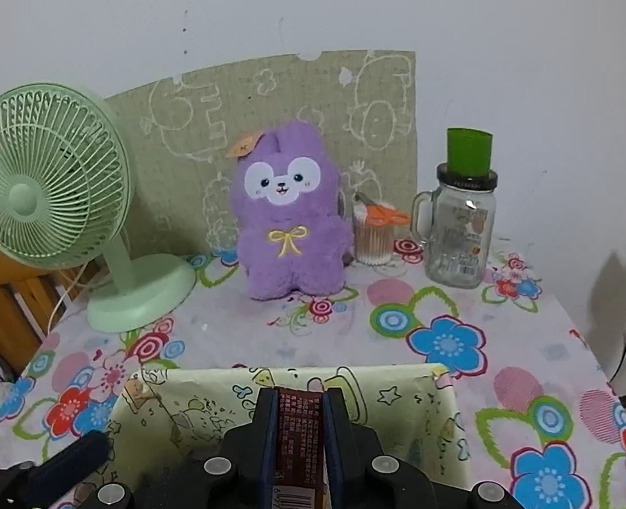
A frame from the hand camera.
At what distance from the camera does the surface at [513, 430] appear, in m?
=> 0.221m
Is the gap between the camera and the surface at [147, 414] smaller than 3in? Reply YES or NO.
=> NO
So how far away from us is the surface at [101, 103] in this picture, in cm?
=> 25.6cm
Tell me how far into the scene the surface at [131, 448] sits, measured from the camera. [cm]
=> 16.0cm
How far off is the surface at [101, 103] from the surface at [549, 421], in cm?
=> 49.1cm
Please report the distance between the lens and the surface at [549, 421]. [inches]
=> 8.7in
